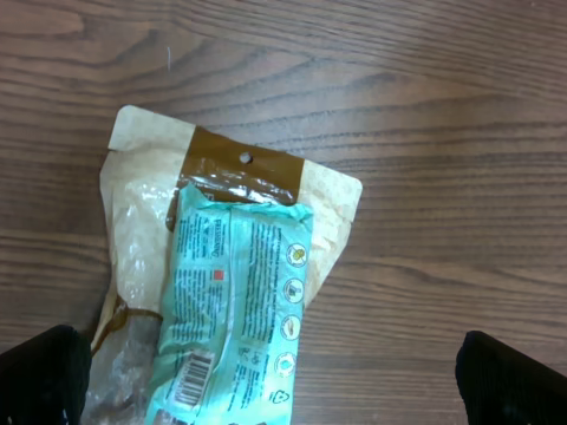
### Turn this picture through a full turn: is the barcode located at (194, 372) then on the left or right of it? Answer in JSON.
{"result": "left"}

### The barcode lands on which side, right or left, if the image is flipped top-to-bottom? Answer in JSON.
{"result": "left"}

